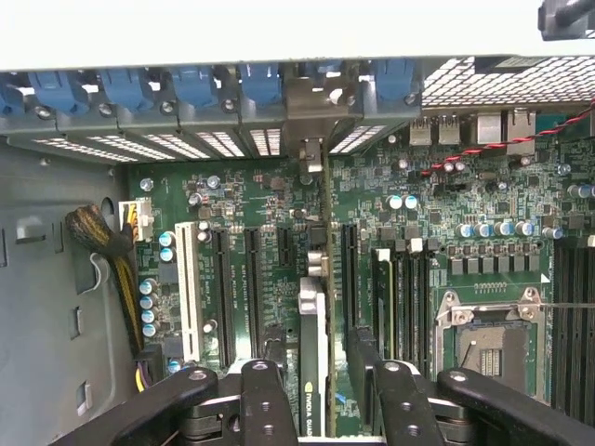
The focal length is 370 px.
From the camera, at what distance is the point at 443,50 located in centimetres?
8.3

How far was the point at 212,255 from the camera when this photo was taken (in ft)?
0.76

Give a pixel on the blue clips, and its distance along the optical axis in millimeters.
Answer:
(194, 88), 108 millimeters

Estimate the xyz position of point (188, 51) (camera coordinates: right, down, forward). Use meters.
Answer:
(-0.024, -0.039, 0.080)

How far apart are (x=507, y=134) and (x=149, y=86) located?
191 mm

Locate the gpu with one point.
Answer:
(314, 362)

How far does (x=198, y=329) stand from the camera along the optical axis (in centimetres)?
22.5

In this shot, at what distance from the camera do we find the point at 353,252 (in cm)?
23.2

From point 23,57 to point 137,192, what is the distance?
15.6 cm

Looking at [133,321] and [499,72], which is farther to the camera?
[133,321]

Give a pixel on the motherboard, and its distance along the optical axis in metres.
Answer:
[446,200], 0.237 metres

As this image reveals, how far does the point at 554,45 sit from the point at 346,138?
3.56 inches

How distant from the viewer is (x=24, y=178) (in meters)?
0.14

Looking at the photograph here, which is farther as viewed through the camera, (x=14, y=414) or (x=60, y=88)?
(x=14, y=414)

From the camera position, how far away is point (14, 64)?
7.9 centimetres

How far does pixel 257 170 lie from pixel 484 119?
13.6 cm

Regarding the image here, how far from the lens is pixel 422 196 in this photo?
236 mm

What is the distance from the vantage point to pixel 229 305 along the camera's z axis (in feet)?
0.77

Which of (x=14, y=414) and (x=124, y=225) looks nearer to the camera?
(x=14, y=414)

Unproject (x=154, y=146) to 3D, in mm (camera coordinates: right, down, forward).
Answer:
(-64, -36, 164)
